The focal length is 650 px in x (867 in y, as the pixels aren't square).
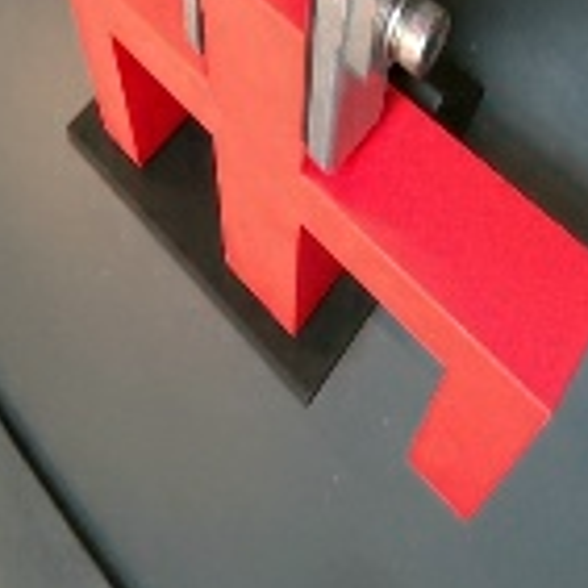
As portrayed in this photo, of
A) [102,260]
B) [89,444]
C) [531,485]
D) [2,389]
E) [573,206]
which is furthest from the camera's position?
[2,389]

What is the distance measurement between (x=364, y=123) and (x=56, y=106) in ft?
0.656

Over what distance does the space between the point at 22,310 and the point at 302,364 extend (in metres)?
0.180

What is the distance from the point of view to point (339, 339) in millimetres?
216

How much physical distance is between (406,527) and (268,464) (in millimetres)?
57

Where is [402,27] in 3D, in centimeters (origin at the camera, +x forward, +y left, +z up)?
(10.9, -1.8, 3.4)

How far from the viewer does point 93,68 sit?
0.208m

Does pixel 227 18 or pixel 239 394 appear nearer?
pixel 227 18

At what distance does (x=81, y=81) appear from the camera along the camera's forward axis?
28.0 cm

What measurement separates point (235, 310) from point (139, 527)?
5.21 inches

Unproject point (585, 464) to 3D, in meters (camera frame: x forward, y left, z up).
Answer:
(0.211, -0.089, -0.039)

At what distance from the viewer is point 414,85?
16.5 centimetres

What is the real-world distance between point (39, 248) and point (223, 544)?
137mm

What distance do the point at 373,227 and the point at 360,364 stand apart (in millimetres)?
101

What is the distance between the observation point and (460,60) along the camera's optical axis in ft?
0.674

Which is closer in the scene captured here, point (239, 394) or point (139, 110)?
point (139, 110)

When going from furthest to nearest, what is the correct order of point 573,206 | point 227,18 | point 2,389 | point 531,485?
point 2,389 → point 531,485 → point 573,206 → point 227,18

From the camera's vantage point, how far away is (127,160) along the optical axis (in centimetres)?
23.4

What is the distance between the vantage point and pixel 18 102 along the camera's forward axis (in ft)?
0.986

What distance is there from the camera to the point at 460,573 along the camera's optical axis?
0.778 ft

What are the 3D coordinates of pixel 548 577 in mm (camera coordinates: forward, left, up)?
(223, -81, -68)

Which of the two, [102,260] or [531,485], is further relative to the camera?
[102,260]

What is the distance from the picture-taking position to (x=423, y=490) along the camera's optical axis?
238mm
